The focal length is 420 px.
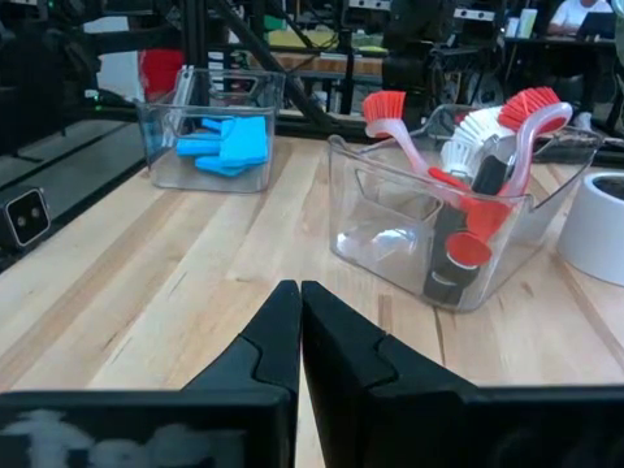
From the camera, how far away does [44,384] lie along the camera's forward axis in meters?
0.249

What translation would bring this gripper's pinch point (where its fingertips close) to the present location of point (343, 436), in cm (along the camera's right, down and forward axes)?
(0.6, 1.6, -3.8)

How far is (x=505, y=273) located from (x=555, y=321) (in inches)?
2.40

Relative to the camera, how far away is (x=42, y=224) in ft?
1.231

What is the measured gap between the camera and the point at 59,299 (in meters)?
0.315

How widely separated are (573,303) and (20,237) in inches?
18.87

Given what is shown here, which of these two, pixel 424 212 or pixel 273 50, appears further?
pixel 273 50

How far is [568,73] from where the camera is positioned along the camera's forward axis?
3.924m

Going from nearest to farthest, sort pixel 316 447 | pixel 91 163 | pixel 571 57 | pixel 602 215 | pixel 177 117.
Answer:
pixel 316 447 < pixel 602 215 < pixel 177 117 < pixel 91 163 < pixel 571 57

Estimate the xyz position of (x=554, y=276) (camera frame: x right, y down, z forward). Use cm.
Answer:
(22.0, 3.9, 40.9)

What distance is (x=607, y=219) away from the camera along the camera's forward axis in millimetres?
392

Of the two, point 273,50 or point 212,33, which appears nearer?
point 212,33

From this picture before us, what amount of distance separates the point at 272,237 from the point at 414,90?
36.8cm

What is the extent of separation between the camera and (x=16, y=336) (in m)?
0.280

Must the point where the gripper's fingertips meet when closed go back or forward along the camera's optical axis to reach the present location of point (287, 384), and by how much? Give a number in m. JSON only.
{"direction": "back", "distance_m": 0.051}

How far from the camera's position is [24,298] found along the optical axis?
312mm

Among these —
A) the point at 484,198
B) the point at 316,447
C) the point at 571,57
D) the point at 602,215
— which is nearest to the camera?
the point at 316,447

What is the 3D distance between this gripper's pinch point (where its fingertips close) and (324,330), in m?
0.030

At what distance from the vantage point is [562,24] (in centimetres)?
377.1

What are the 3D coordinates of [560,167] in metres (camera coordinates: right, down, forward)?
(0.374, -0.101, 0.676)

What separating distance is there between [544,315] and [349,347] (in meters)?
0.341

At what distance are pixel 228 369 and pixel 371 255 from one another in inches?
12.68

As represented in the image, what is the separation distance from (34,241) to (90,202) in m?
0.102

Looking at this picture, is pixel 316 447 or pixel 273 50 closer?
pixel 316 447

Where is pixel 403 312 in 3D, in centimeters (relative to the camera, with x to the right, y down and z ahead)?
(7.1, 6.2, 34.3)

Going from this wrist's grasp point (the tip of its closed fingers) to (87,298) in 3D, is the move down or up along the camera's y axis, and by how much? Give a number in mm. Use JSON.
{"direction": "down", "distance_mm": 33}

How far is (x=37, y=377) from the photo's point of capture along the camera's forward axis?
0.834ft
